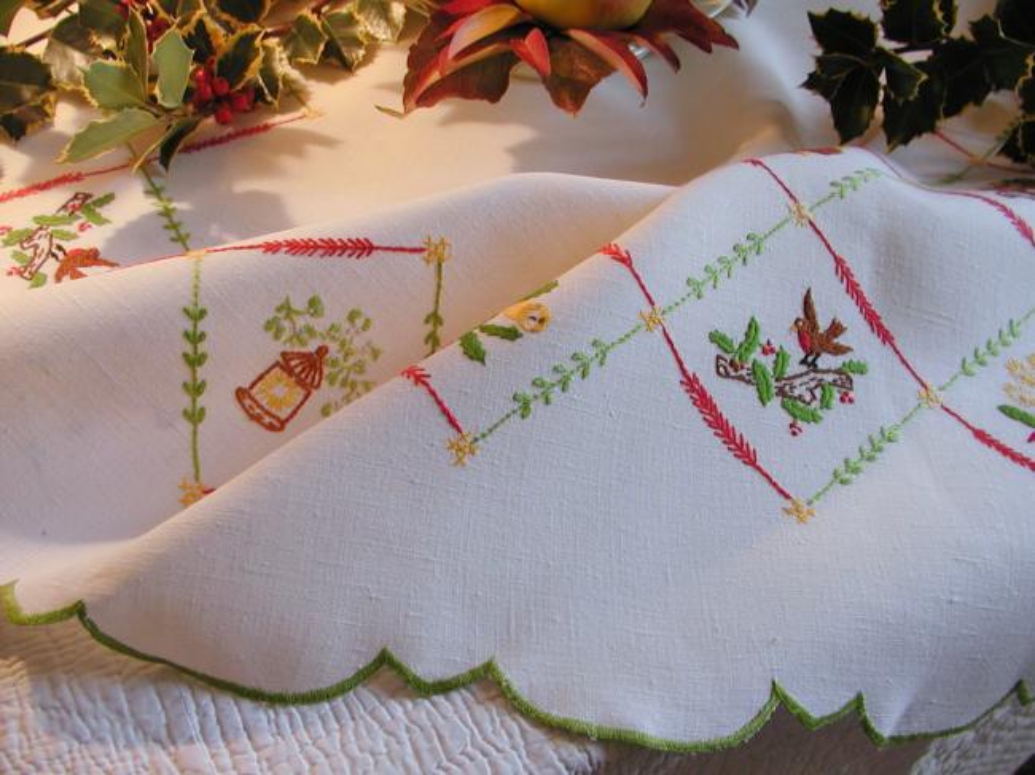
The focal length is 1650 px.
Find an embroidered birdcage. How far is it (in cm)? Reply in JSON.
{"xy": [282, 389], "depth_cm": 72.7}
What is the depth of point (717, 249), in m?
0.748
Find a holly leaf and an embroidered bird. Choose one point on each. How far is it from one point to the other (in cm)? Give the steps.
Holly leaf: pixel (107, 134), depth ≈ 83.0 cm
Embroidered bird: pixel (817, 334), depth ≈ 74.5 cm
Difference across the image ≈ 35.6 cm
Depth difference = 83.0 − 74.5 = 8.5 cm
Total distance = √(difference across the image² + depth difference²) = √(35.6² + 8.5²) = 36.6 cm
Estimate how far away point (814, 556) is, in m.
0.680
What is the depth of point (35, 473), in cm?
69.0
